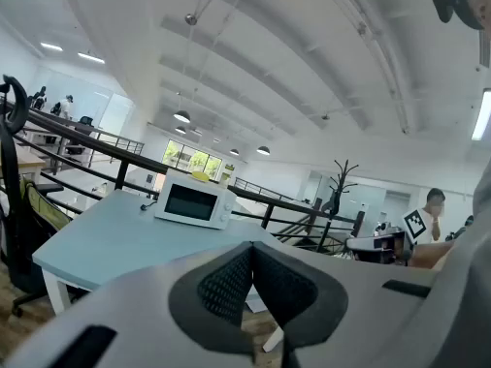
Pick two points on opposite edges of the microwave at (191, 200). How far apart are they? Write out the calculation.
Real span ≈ 42.1 cm
Endpoints: (160, 192), (231, 211)
Apparent span = √((231 − 160)² + (211 − 192)²) = 73 px
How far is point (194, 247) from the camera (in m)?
0.59
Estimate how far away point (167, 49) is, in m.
3.09
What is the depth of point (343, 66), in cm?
216.0
